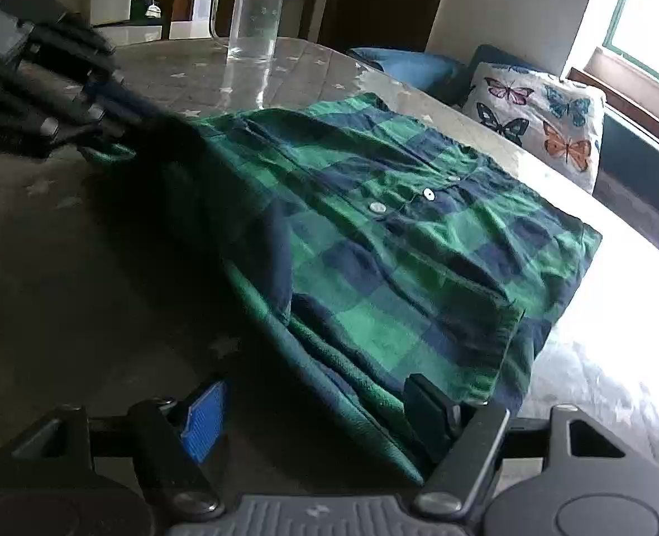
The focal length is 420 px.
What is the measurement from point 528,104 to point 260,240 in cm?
164.6

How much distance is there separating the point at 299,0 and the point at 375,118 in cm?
273.6

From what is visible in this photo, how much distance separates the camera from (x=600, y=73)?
1.89m

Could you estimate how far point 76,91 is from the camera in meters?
0.43

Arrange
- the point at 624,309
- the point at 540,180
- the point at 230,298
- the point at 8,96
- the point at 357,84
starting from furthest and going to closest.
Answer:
the point at 357,84 → the point at 540,180 → the point at 624,309 → the point at 230,298 → the point at 8,96

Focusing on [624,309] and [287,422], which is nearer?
[287,422]

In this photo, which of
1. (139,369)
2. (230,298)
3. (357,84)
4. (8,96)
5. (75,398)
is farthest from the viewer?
(357,84)

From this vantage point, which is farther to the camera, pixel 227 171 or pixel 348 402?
pixel 227 171

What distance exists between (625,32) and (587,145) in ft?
4.27

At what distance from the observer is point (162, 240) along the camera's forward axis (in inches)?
10.15

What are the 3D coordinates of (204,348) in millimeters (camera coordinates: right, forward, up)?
(-64, 204, -41)

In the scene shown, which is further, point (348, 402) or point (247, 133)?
point (247, 133)

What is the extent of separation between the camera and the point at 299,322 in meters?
0.21

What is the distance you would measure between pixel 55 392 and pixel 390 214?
0.892 feet

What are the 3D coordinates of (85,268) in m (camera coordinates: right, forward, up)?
(-0.149, 0.224, 0.001)

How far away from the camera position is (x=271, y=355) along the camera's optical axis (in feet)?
0.69

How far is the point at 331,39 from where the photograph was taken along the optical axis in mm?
2630

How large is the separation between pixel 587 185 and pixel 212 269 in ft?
5.33

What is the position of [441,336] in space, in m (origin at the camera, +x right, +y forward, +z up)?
(0.065, 0.235, -0.039)

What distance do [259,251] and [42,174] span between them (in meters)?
0.24

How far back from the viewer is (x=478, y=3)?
177.0 cm

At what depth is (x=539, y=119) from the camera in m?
1.43

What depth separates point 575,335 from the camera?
28.4cm
